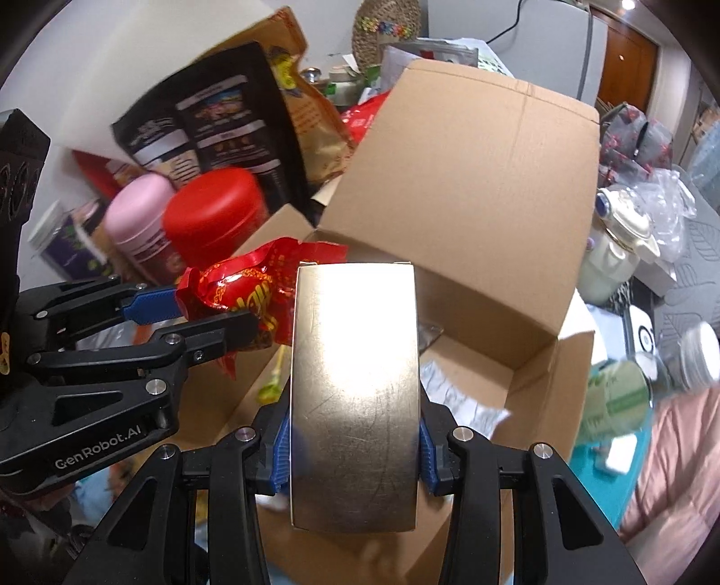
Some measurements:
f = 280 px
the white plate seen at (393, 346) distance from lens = no white plate in this image
